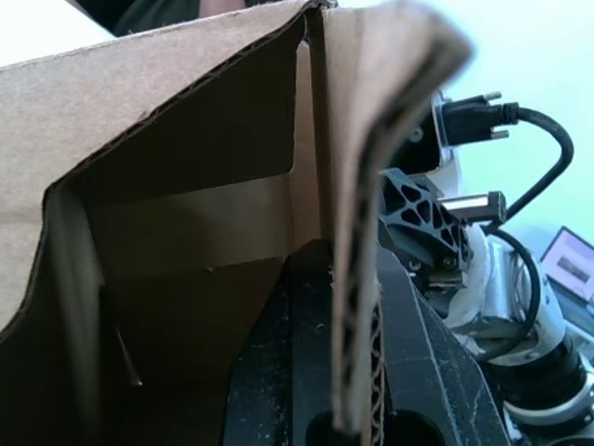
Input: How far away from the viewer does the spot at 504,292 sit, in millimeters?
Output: 306 millimeters
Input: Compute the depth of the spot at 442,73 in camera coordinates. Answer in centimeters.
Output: 6.1 centimeters
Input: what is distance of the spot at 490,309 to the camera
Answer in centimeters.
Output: 30.1 centimeters
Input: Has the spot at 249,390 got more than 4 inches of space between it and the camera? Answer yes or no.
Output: no
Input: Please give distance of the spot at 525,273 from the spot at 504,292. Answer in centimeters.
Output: 2.3 centimeters
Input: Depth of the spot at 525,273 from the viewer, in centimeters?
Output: 31.7 centimeters
